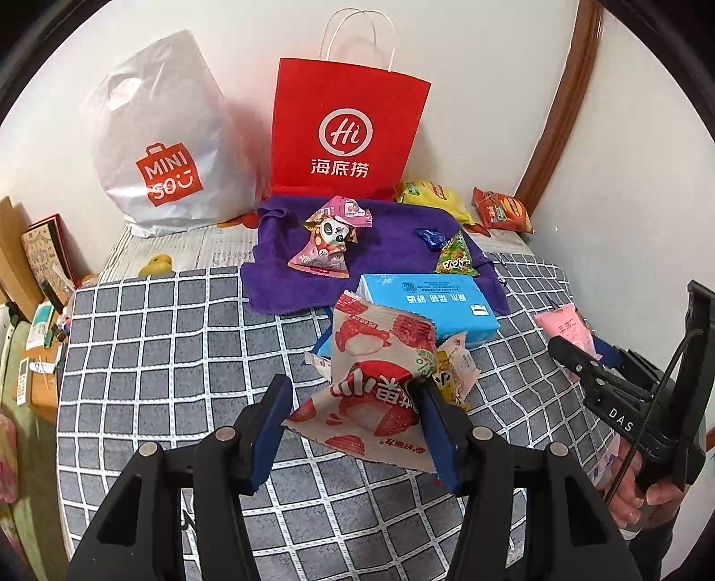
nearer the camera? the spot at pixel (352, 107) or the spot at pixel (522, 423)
The spot at pixel (522, 423)

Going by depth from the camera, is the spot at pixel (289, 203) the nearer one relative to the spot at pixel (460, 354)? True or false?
False

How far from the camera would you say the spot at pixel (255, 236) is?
39.5 cm

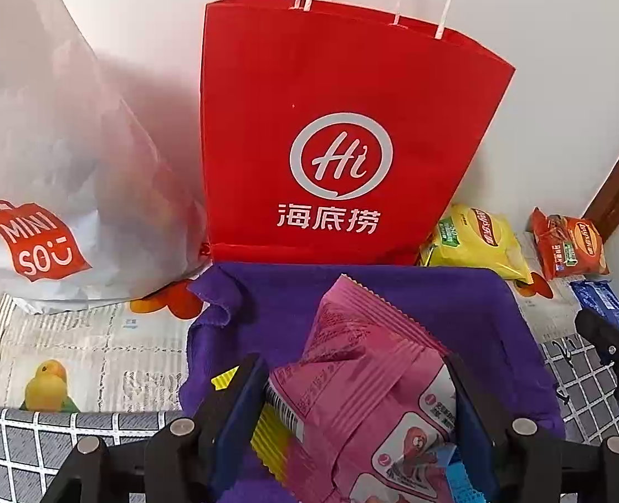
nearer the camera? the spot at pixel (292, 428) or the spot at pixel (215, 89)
The spot at pixel (292, 428)

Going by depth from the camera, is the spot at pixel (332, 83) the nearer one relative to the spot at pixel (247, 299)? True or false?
True

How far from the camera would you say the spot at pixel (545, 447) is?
5.3 cm

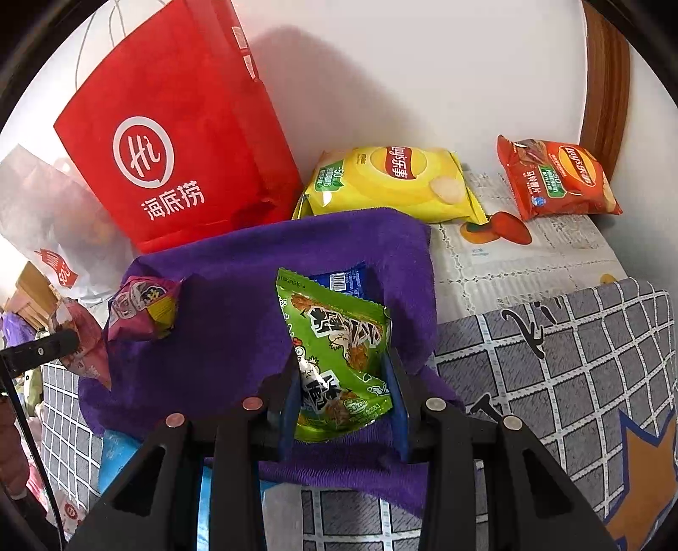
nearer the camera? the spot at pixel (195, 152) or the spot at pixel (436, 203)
The spot at pixel (195, 152)

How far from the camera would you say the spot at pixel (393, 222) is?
20.9 cm

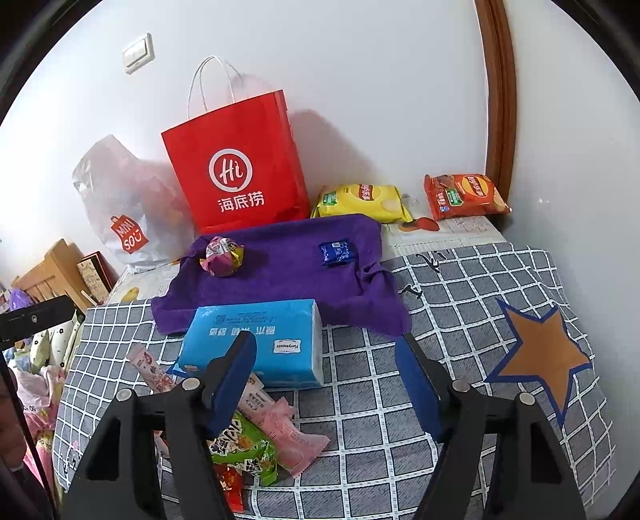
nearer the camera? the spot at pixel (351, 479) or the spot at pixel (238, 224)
The spot at pixel (351, 479)

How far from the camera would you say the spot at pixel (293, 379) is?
22.4 cm

